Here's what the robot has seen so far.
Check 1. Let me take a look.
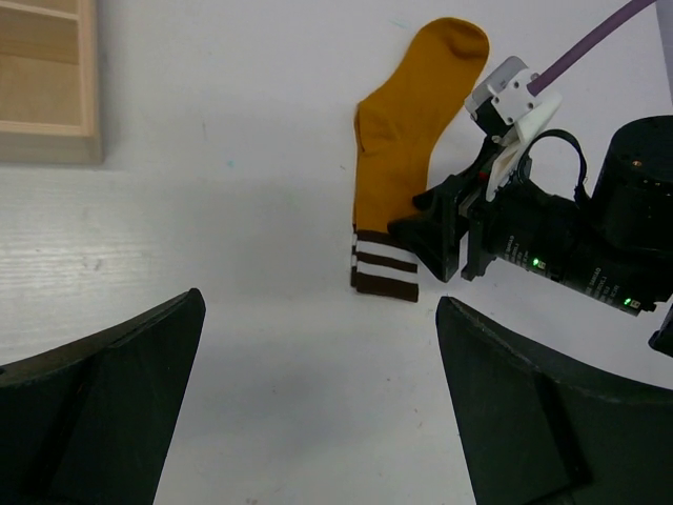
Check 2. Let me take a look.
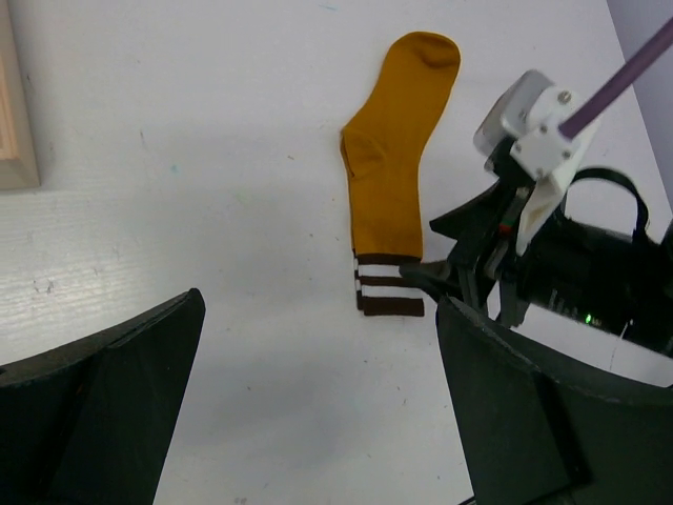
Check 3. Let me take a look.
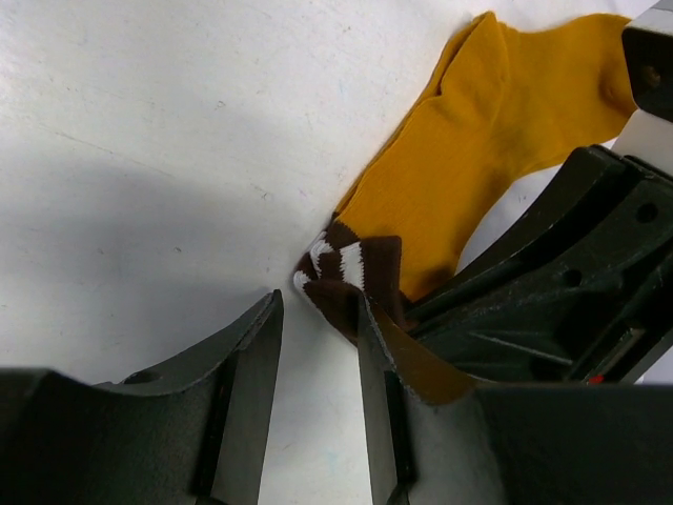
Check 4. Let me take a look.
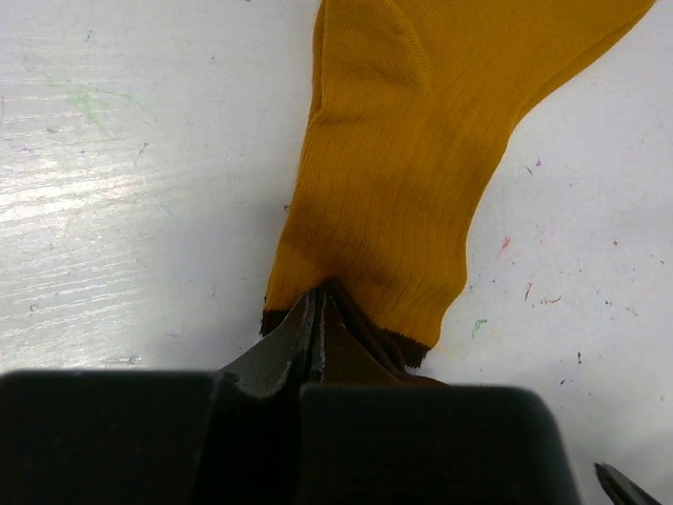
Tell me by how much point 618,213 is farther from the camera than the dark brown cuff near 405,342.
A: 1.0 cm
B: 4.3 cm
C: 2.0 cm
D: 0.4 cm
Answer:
B
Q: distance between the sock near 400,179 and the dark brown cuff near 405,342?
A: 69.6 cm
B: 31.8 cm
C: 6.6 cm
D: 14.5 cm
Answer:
C
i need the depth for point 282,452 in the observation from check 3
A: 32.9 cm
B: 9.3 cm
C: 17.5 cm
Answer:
C
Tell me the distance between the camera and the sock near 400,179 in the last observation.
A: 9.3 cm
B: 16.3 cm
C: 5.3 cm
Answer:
B
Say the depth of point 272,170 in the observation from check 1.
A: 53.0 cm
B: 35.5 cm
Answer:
B
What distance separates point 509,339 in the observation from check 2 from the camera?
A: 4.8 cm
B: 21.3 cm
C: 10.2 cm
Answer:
C
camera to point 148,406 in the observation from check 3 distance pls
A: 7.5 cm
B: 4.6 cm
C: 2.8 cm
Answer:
B
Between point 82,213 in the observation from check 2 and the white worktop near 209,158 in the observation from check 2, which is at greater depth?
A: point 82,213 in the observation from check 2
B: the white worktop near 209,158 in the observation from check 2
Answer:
B
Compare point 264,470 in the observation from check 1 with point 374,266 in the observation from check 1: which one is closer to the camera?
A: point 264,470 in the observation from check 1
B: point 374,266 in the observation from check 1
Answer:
A
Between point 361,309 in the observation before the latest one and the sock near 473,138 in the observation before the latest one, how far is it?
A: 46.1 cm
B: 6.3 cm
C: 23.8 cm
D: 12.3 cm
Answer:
D
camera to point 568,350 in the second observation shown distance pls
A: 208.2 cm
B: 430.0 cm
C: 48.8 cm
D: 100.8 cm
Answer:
C
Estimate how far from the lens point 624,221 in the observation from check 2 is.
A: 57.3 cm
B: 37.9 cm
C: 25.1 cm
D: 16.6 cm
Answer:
A
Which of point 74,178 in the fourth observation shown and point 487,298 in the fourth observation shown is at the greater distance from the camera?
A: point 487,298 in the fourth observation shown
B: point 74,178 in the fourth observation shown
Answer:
A
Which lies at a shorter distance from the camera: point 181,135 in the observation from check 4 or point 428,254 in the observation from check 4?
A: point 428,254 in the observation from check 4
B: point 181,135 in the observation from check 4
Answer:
B
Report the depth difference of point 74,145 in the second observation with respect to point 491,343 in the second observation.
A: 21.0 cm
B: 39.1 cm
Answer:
A
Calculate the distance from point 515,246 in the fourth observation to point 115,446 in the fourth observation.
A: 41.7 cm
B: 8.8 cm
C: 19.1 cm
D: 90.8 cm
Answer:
C
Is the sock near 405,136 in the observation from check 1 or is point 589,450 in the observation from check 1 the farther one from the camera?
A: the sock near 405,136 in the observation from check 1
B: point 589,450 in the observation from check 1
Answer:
A
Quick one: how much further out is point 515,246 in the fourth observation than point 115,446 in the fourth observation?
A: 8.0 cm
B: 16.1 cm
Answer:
B
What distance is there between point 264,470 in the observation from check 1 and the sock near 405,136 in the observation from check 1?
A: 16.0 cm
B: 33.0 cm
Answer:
B
